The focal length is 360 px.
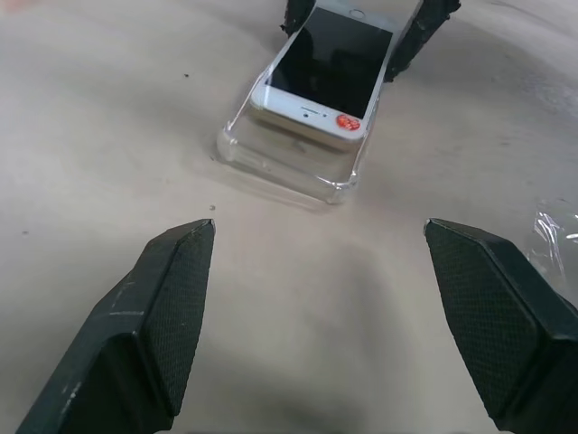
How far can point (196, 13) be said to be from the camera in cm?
19.4

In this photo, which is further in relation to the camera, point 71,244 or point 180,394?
point 71,244

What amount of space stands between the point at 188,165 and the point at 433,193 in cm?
10.4

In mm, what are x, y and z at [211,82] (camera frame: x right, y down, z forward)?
(-36, -64, 167)

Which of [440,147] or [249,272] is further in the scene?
[440,147]

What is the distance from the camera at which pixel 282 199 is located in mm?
140

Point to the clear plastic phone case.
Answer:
[286, 162]

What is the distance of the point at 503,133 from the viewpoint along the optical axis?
19.1cm

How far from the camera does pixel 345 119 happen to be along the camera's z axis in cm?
15.2

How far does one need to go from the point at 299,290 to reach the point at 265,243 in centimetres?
2.1

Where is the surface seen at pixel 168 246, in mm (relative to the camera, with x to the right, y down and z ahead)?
(-25, 6, 75)

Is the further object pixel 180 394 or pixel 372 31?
pixel 372 31

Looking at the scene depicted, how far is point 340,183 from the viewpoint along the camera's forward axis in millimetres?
140

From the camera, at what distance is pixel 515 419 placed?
0.06 metres

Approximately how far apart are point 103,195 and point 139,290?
71 mm

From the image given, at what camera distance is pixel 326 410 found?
9.6cm

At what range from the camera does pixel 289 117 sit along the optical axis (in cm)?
14.7

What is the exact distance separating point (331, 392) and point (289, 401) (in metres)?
0.01
